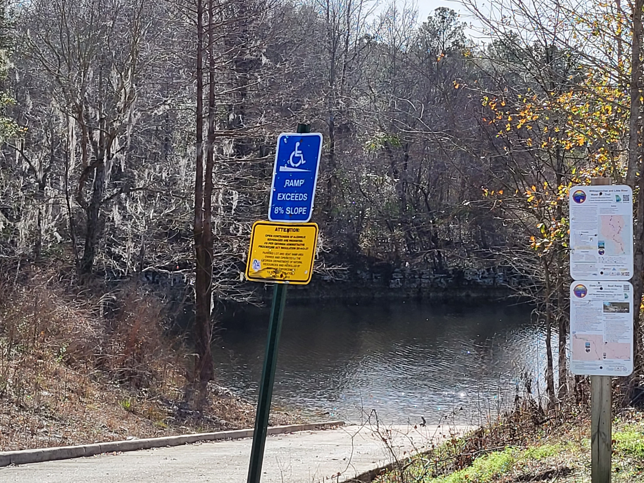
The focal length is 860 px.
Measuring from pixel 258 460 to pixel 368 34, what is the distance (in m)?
52.1

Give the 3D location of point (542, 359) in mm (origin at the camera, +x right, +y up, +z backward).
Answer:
(6920, -3715, -26664)

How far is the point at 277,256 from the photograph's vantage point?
213 inches

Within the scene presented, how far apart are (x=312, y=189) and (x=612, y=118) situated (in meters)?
6.24

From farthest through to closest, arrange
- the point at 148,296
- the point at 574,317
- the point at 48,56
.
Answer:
1. the point at 48,56
2. the point at 148,296
3. the point at 574,317

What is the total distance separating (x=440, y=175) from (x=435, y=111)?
5896mm

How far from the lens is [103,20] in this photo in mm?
27900

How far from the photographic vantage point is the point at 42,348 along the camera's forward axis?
684 inches

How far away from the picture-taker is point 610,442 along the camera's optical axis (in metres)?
5.24

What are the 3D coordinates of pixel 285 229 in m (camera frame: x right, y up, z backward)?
(-0.23, 0.08, -5.42)

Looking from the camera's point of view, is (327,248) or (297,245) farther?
(327,248)

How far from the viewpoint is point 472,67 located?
865 inches

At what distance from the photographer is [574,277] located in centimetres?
522

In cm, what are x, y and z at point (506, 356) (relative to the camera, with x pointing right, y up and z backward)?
(656, -410, -3034)

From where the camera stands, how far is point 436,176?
173 ft

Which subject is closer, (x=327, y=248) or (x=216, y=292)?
(x=216, y=292)

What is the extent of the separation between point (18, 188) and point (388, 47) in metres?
35.1

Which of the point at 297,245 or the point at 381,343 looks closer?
the point at 297,245

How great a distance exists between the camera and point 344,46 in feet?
180

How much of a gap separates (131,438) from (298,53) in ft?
110

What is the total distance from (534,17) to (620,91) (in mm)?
1453

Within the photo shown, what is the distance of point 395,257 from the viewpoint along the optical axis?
52.7 meters

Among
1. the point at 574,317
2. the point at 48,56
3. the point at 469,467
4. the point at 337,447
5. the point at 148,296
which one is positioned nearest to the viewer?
the point at 574,317
